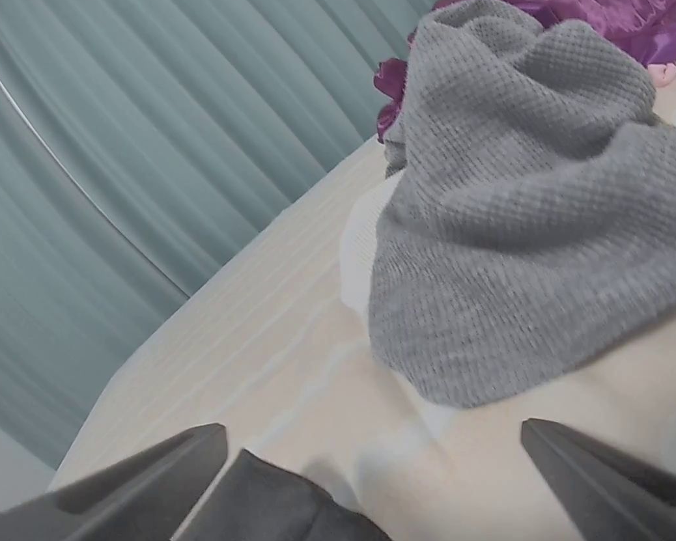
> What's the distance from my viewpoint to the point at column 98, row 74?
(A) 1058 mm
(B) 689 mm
A
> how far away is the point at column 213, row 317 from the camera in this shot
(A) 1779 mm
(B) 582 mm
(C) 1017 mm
B
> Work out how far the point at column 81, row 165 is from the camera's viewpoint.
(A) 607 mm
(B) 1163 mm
B
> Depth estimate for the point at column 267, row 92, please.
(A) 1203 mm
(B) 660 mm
A
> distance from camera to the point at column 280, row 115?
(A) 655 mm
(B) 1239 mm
B
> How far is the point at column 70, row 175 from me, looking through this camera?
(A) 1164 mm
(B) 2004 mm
A
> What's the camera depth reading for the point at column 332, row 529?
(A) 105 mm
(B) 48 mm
A
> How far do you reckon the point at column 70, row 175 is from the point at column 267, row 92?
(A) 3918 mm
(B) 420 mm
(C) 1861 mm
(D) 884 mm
D
